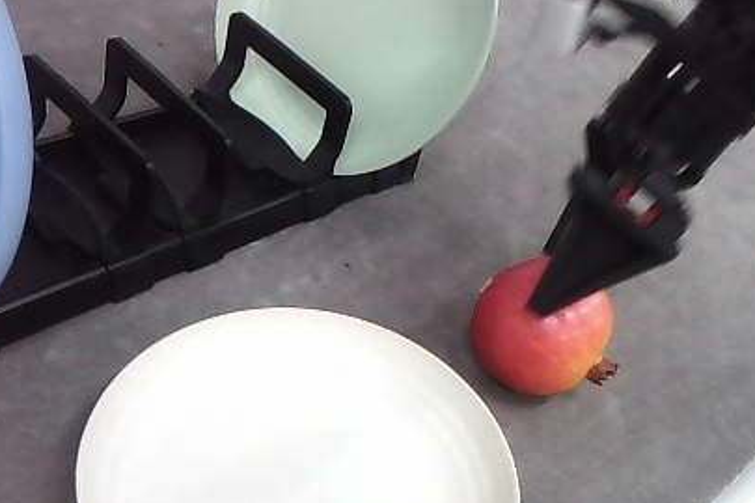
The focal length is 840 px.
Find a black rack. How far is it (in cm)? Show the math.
Position in the image: (144, 196)
Opposite edges: (44, 61), (141, 289)
Size in pixels = √((141 − 44)² + (289 − 61)²) = 248 px
Actual size ≈ 12.7 cm
Depth = focal length × actual size ÷ size in pixels = 840 × 12.7 ÷ 248 = 43.0 cm
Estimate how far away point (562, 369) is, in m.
0.476
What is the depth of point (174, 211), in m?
0.475
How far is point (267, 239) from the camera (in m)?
0.527
